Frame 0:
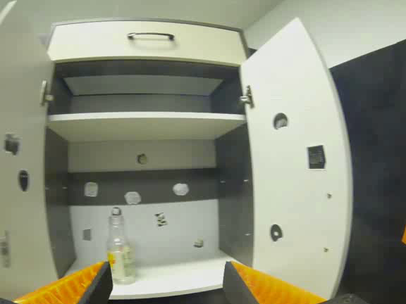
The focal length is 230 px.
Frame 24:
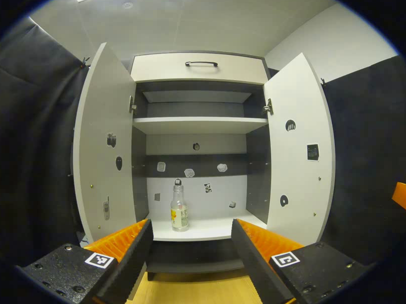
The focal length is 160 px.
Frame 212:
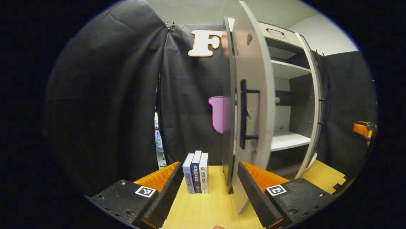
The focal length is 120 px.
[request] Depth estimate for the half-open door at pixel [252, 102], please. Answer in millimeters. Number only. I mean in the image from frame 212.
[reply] 225
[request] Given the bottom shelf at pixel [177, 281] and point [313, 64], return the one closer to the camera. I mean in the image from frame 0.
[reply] point [313, 64]
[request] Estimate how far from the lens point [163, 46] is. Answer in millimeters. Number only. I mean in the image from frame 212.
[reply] 660
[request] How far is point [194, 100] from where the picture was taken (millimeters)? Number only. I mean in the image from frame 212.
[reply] 754
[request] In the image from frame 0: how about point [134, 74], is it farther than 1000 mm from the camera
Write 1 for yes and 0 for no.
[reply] 0
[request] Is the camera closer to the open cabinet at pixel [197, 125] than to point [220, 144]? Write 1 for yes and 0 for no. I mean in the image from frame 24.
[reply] 1
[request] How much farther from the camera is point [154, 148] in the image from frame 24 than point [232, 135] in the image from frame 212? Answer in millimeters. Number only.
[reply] 303
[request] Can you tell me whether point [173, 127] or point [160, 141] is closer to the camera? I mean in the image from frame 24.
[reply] point [173, 127]
